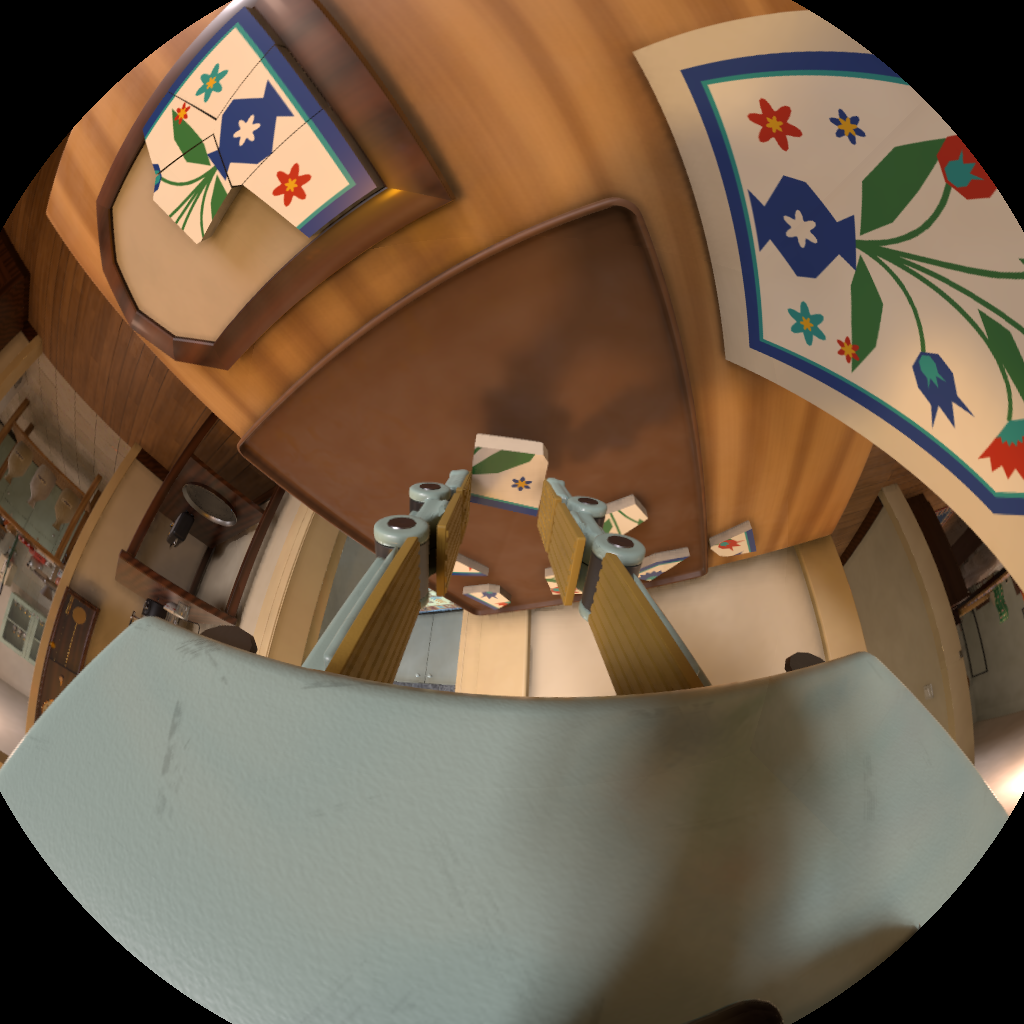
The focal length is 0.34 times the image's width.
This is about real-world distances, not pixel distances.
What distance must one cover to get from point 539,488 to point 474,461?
4.6cm

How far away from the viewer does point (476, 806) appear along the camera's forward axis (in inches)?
0.76

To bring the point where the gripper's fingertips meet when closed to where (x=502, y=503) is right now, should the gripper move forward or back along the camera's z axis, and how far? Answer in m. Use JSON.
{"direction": "forward", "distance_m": 0.038}

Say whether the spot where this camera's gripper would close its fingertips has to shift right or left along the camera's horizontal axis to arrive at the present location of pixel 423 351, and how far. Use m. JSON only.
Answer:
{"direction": "left", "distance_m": 0.051}

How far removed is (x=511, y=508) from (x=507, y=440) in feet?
0.18

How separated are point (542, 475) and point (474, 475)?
0.137 ft

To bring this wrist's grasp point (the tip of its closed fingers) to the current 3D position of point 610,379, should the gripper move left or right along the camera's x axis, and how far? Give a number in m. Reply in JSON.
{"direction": "right", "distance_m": 0.066}

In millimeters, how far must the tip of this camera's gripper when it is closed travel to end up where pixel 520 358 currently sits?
94

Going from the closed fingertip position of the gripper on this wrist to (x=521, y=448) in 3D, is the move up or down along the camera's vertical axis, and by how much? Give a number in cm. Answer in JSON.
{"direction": "up", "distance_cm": 3.6}

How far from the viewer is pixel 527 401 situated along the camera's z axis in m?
0.23

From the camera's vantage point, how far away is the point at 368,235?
0.12 m

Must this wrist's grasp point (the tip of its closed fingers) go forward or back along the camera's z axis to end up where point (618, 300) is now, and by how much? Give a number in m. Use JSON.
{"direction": "back", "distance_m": 0.036}

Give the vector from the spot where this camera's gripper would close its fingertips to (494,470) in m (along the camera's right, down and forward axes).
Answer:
(-0.007, -0.025, 0.011)

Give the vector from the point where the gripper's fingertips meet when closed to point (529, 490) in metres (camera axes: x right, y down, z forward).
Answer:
(0.015, -0.014, 0.025)

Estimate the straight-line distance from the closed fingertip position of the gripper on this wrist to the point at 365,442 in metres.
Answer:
0.14

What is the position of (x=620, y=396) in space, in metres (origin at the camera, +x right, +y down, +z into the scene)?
(0.072, -0.077, 0.218)

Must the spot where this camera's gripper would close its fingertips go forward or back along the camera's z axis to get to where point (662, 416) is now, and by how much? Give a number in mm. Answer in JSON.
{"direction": "forward", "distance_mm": 28}

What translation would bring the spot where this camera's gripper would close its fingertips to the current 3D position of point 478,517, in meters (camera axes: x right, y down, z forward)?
(-0.029, 0.005, 0.141)

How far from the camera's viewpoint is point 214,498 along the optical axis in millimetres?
1158

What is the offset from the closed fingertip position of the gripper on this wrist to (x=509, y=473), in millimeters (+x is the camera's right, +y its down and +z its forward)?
(2, -23, 13)
